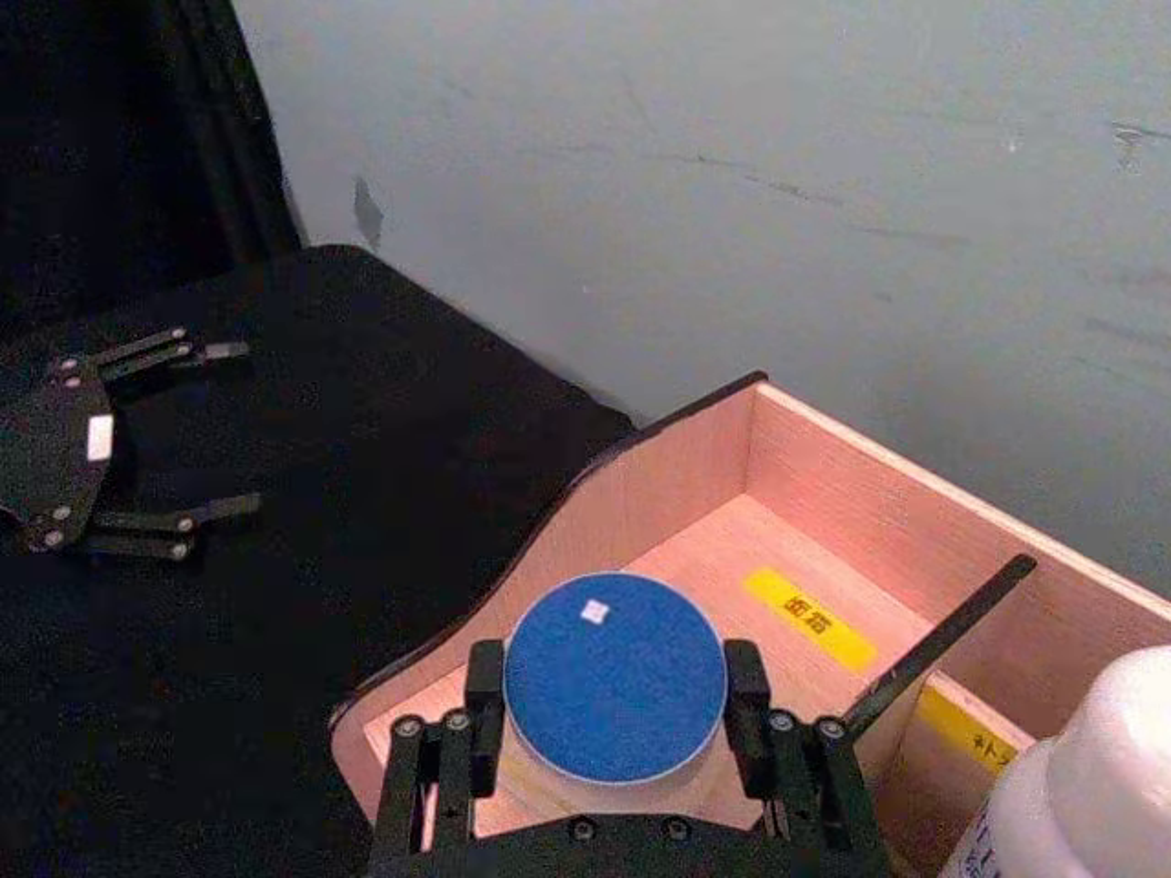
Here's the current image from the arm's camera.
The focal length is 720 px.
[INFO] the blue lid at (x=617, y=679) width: 46 mm
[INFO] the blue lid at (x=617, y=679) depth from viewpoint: 151 mm
